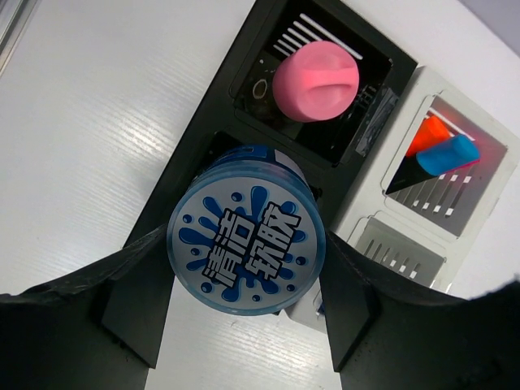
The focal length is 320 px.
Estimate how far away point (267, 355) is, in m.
0.355
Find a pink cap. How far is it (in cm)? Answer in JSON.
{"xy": [317, 81], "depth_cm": 16.4}
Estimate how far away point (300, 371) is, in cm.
36.8
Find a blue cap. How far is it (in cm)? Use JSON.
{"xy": [457, 152], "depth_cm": 22.2}
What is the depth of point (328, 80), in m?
0.165
